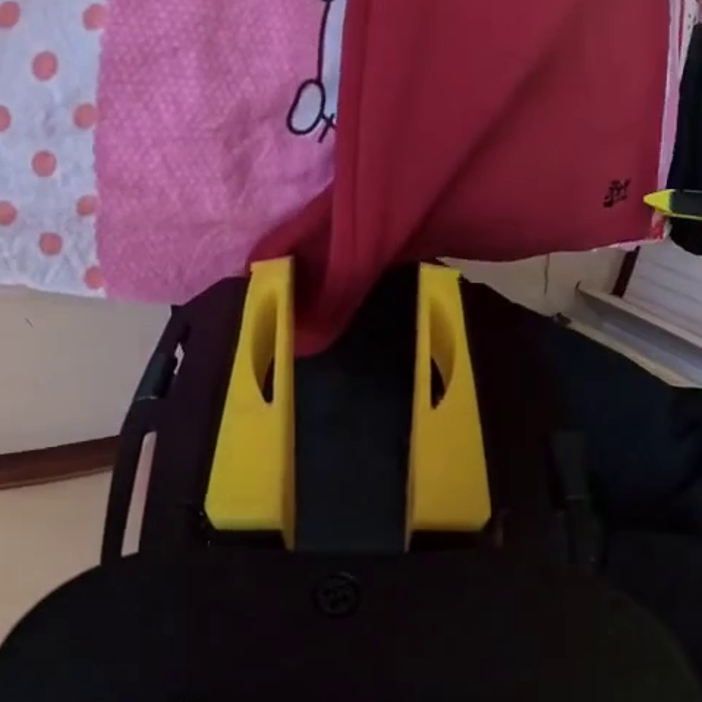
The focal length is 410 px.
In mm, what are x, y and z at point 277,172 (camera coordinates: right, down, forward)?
(-32, -74, 161)

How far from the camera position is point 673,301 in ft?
6.83

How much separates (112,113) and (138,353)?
0.79m

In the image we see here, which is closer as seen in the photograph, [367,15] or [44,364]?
[367,15]

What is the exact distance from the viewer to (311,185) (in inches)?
6.82

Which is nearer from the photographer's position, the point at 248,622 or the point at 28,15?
the point at 248,622

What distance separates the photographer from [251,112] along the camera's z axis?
13.9 cm

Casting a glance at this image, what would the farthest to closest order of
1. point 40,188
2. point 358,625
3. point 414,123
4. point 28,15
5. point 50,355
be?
point 50,355
point 414,123
point 40,188
point 28,15
point 358,625

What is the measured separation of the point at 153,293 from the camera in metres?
0.16

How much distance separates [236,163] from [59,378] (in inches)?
32.14

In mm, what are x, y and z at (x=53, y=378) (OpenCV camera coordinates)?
(-606, 82, 724)

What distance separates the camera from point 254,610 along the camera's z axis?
5.2 cm

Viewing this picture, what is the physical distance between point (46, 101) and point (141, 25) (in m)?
0.04

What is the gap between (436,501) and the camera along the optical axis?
7.0cm

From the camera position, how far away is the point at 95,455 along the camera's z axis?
829mm

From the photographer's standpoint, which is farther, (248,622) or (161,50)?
(161,50)

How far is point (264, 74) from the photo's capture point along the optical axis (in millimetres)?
132

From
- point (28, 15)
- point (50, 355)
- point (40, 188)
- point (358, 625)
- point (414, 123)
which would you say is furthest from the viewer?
point (50, 355)

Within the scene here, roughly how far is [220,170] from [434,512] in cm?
14.1

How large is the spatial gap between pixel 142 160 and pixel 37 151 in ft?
0.13

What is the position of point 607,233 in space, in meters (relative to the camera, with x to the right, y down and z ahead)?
(0.277, -0.115, 0.378)

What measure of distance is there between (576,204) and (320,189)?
0.808ft

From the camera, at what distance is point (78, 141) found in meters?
0.11
